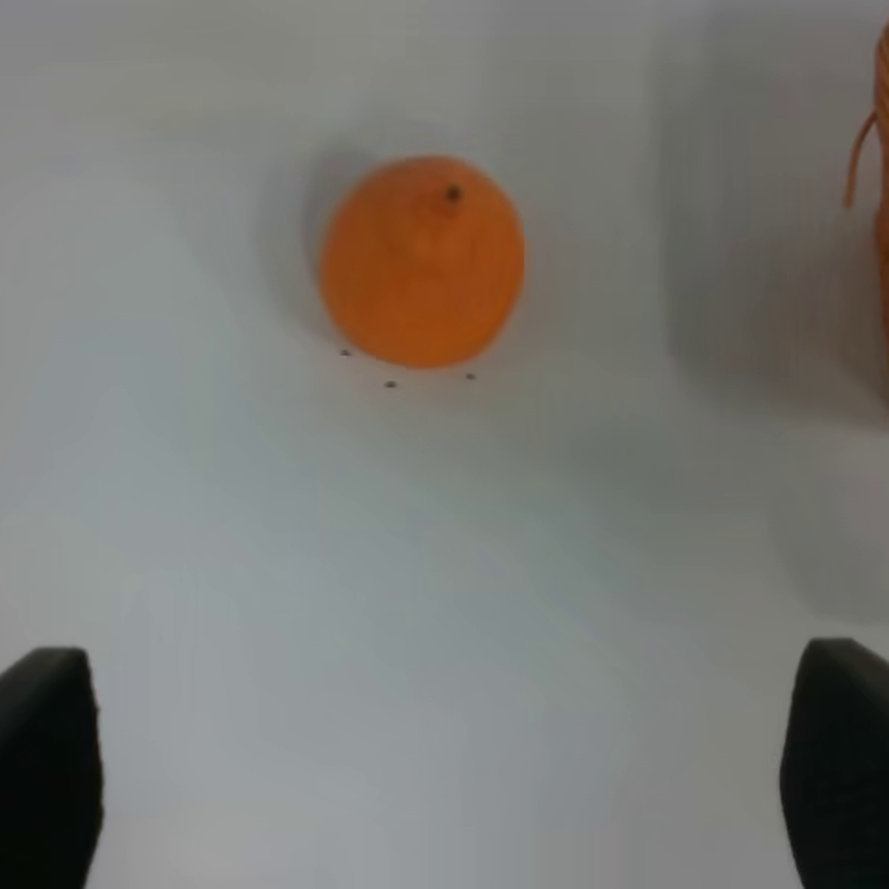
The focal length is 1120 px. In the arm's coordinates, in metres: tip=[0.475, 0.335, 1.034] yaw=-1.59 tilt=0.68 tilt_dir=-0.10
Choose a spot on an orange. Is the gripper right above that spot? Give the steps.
Orange: pixel (425, 249)
Where the gripper would land: (369, 759)
Error right in the image ≈ 0.018 m
Error up in the image ≈ 0.179 m
Image right, in the arm's axes = (cos(yaw), sin(yaw)) = (cos(-1.59), sin(-1.59)) = (-0.019, -1.000)
Image up, in the arm's axes = (-sin(yaw), cos(yaw)) = (1.000, -0.019)
Move = error right · image right + error up · image up = 0.018 · (-0.019, -1.000) + 0.179 · (1.000, -0.019) = (0.179, -0.021) m
Goal = tip + move = (0.475, 0.335) + (0.179, -0.021) = (0.654, 0.314) m
Length of the move = √(0.179² + (-0.021)²) = 0.180 m
Lined up (within 0.02 m)? 0.180 ≥ 0.02, so no
